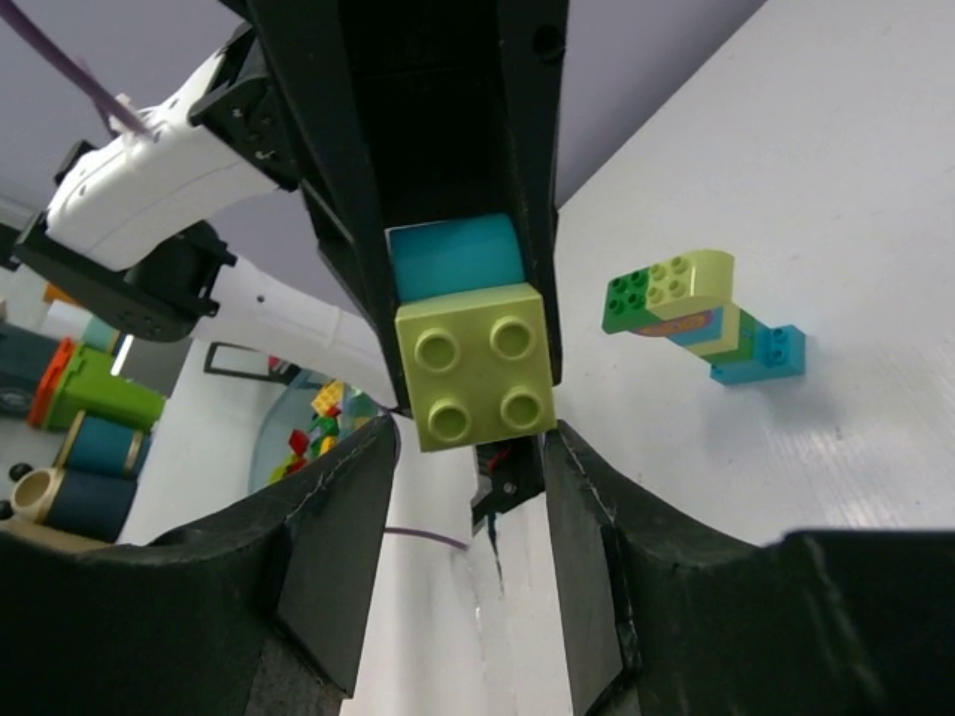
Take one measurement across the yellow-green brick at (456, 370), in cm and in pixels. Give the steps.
Real size: about 3.1 cm
Edges: (406, 379), (548, 355)
Size in pixels = sqrt((548 - 406)^2 + (379 - 355)^2) = 144 px
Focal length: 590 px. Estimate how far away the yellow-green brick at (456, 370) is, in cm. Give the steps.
Depth = focal length * real size / size in pixels = 590 * 3.1 / 144 = 12.7 cm
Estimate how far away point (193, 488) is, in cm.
214.3
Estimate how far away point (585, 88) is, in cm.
66.7
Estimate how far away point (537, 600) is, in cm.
52.4
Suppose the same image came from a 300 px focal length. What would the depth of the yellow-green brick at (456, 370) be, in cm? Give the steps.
Depth = focal length * real size / size in pixels = 300 * 3.1 / 144 = 6.5 cm
